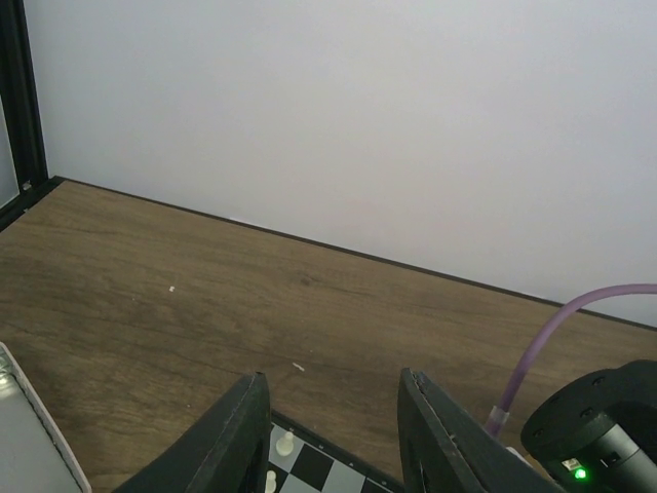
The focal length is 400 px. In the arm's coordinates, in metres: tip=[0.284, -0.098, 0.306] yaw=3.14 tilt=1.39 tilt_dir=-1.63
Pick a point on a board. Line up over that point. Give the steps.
Board: pixel (318, 466)
Spot straight below the gripper: below the image
Gap right in the image ≈ 0.070 m
Gap up in the image ≈ 0.121 m
Image right, in the arm's axes = (cos(yaw), sin(yaw)) = (cos(3.14), sin(3.14)) = (-1.000, 0.002)
Image up, in the arm's axes = (-sin(yaw), cos(yaw)) = (-0.002, -1.000)
Move = gap right * image right + gap up * image up = 0.070 * (-1.000, 0.002) + 0.121 * (-0.002, -1.000) = (-0.070, -0.121) m
Target = tip + move = (0.284, -0.098) + (-0.070, -0.121) = (0.214, -0.219) m
Distance to move = sqrt((-0.070)^2 + (-0.121)^2) = 0.140 m
Lined up before moving (within 0.02 m)? 0.140 >= 0.02, so no
